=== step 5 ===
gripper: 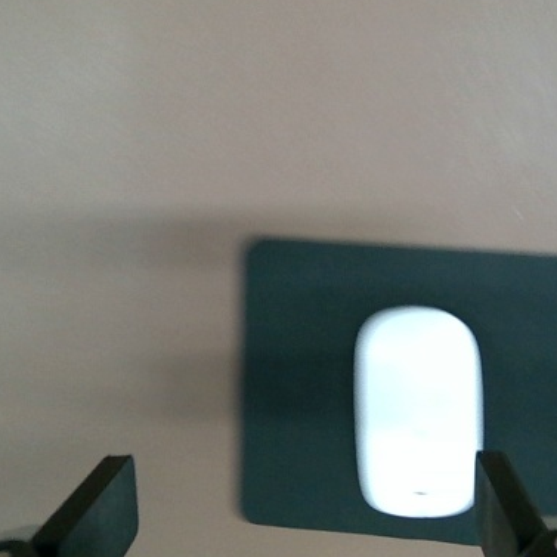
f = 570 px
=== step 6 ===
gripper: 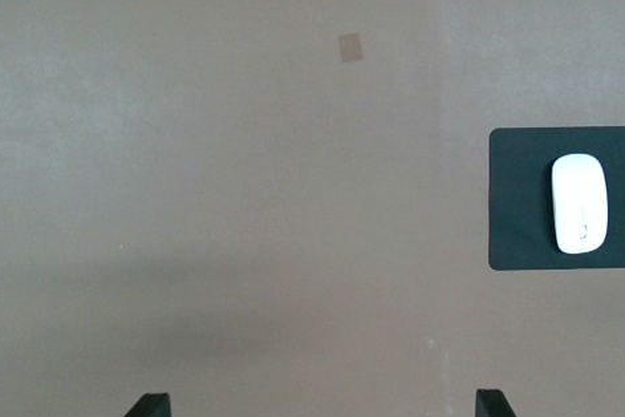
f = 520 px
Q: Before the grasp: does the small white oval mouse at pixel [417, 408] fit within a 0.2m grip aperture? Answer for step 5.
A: Yes.
